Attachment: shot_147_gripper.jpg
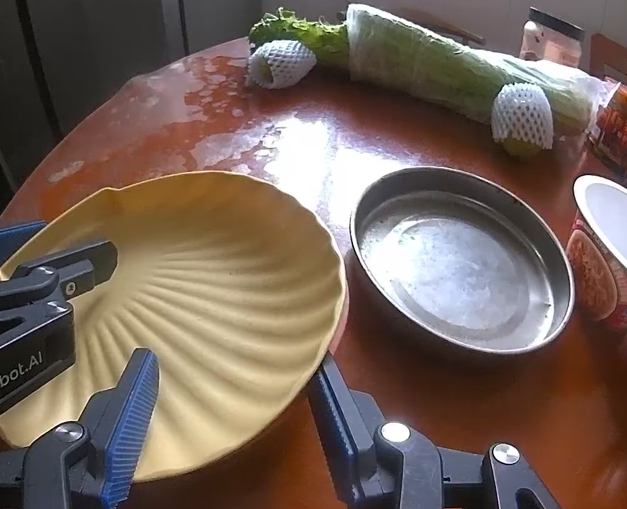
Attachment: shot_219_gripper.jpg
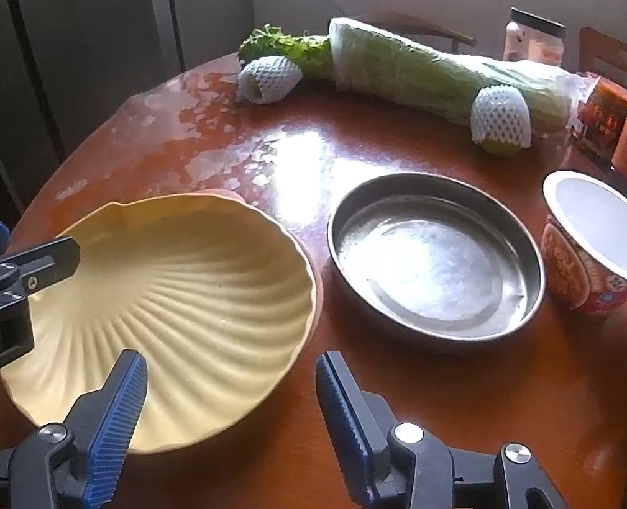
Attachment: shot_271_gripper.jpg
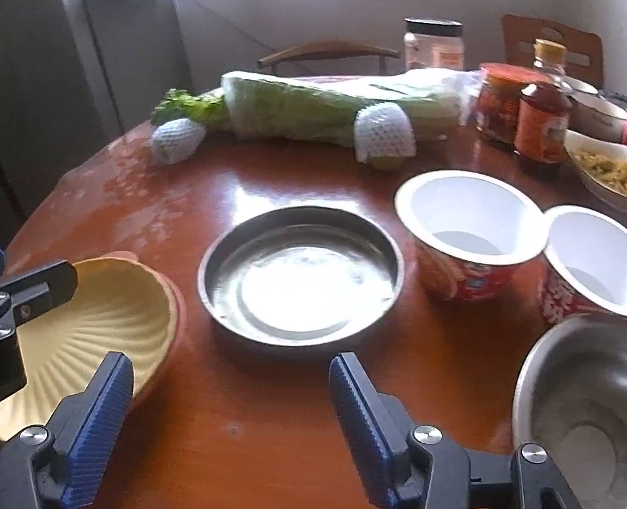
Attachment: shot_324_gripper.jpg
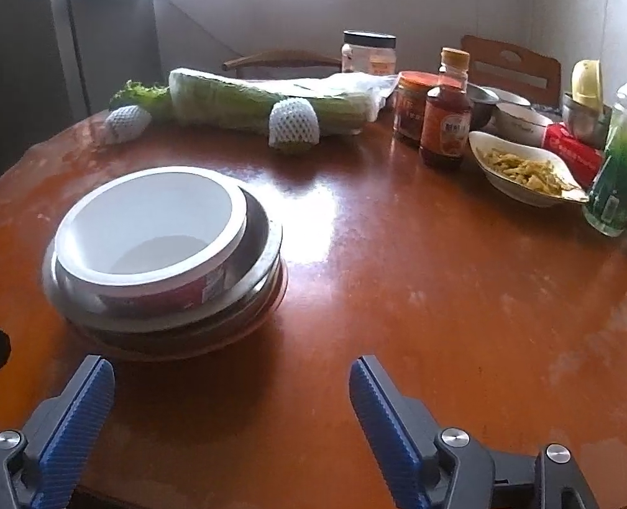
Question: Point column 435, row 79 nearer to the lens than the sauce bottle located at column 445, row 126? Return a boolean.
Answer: false

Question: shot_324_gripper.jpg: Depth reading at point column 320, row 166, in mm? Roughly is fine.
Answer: around 448 mm

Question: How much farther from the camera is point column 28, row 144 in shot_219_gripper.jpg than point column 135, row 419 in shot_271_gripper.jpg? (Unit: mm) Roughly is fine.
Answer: 843 mm

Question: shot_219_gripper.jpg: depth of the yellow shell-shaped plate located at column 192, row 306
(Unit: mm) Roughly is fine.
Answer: around 175 mm

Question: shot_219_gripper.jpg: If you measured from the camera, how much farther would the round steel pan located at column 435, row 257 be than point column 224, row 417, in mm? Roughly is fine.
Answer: around 111 mm

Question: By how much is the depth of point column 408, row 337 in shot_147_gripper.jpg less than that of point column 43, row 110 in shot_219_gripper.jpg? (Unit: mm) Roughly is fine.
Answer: 750 mm

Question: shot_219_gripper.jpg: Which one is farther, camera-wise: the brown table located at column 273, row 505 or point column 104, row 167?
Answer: point column 104, row 167

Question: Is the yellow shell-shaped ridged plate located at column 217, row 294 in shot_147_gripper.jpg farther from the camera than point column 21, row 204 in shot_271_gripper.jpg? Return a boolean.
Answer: false

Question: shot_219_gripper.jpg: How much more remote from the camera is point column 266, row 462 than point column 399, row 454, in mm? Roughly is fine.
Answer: around 70 mm

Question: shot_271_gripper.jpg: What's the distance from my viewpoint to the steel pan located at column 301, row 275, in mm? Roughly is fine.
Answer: around 282 mm

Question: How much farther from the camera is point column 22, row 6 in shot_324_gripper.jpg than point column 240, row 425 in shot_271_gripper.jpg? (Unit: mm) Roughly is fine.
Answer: 426 mm

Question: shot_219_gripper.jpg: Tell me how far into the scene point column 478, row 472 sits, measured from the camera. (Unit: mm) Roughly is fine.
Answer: around 73 mm

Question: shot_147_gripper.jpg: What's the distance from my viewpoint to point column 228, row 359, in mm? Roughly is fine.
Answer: around 132 mm

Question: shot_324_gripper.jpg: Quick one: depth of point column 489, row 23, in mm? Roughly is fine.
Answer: around 1214 mm

